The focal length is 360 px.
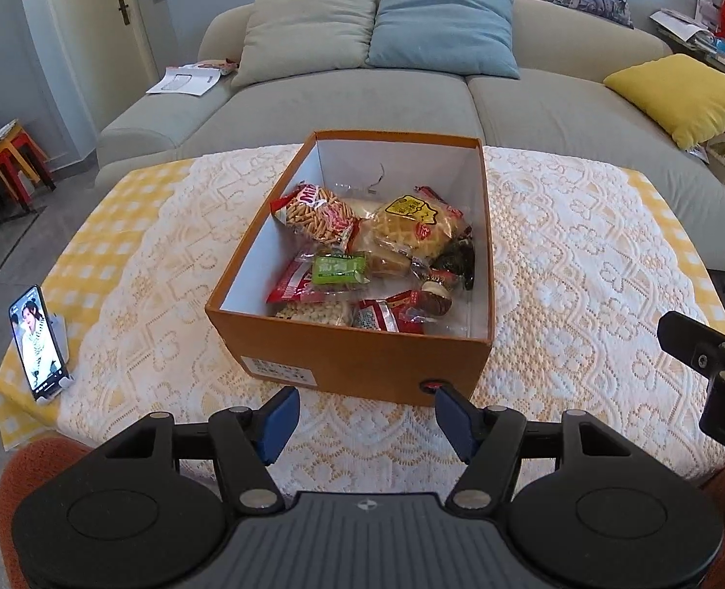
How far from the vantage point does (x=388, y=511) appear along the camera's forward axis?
0.185 feet

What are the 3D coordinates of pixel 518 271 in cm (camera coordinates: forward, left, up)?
(40.5, -18.5, 2.9)

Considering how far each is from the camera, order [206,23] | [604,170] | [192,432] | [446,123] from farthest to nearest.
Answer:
[206,23] → [446,123] → [604,170] → [192,432]

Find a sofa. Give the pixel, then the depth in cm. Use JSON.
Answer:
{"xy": [364, 103], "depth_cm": 75.3}

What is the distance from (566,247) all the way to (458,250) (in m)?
0.17

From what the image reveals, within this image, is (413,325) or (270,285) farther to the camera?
(270,285)

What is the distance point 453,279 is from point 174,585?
352 mm

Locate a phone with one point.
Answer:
(37, 343)

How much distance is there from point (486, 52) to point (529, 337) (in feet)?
2.86

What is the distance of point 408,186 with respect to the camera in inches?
18.39

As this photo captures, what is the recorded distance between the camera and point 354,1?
887mm

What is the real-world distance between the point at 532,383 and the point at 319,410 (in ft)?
0.67

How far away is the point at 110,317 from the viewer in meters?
0.41

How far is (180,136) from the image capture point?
0.80 meters

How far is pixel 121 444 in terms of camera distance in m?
0.07

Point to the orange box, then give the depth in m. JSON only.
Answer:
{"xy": [359, 356], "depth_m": 0.260}

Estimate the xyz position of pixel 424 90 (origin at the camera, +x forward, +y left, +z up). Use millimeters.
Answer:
(782, -151, 500)

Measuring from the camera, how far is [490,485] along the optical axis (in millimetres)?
63

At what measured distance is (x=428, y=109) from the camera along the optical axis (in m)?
0.72

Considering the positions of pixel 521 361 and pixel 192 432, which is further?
pixel 521 361
